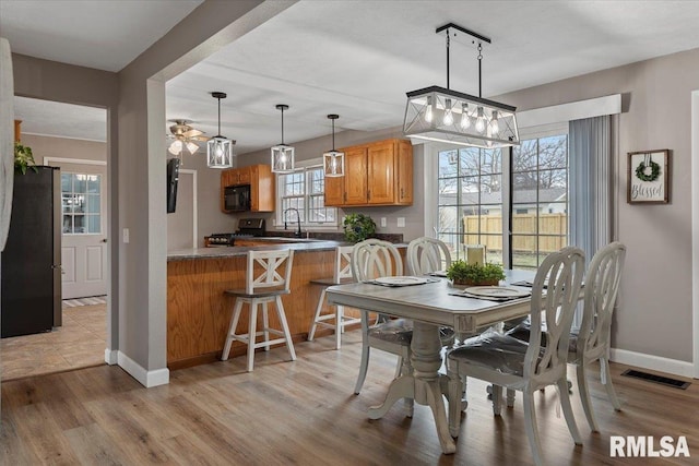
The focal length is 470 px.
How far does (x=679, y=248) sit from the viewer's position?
338cm

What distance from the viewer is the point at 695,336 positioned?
10.9 ft

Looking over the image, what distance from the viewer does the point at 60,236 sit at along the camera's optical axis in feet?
15.9

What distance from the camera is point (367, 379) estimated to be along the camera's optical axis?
3303 mm

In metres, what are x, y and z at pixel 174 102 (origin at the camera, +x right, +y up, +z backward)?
(-1.76, 1.32, -4.71)

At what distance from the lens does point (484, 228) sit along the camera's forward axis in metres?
4.67

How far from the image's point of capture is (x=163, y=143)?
328 cm

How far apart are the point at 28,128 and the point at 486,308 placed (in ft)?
21.0

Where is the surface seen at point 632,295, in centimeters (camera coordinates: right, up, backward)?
(218, -48, -361)

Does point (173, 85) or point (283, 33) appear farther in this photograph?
point (173, 85)

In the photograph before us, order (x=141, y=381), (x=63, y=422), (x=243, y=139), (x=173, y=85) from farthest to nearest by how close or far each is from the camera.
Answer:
(x=243, y=139), (x=173, y=85), (x=141, y=381), (x=63, y=422)

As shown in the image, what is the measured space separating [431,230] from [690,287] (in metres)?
2.46

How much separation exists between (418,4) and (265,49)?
1.18 m

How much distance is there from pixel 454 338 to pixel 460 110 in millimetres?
1391

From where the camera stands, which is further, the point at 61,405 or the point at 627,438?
the point at 61,405

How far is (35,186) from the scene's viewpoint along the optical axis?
181 inches

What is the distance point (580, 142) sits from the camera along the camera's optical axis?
382 cm

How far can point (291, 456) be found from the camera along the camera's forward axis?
7.28 ft

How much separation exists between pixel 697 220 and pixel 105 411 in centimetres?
408

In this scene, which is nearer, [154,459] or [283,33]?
[154,459]

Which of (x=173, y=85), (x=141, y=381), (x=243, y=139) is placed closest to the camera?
(x=141, y=381)

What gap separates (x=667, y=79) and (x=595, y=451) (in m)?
2.72

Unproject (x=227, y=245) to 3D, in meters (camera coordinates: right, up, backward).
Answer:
(-1.94, -0.19, -7.47)
